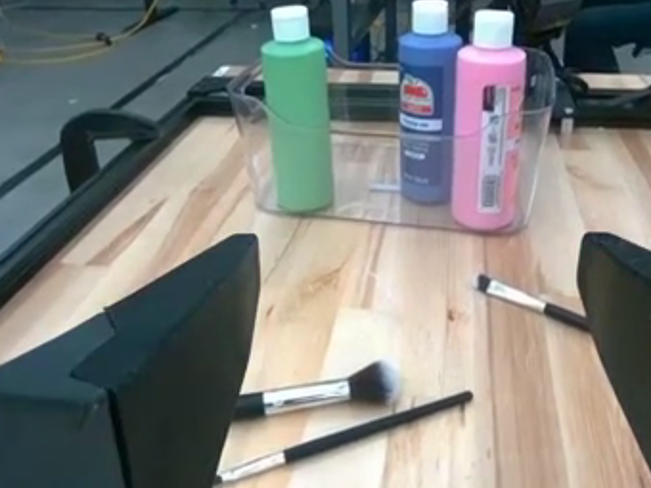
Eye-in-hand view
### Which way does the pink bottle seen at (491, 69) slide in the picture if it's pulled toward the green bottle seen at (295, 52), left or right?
left

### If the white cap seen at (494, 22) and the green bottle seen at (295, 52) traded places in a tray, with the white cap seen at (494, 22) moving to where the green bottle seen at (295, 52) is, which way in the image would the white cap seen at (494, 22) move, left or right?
left

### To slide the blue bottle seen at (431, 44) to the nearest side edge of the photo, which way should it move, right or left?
right

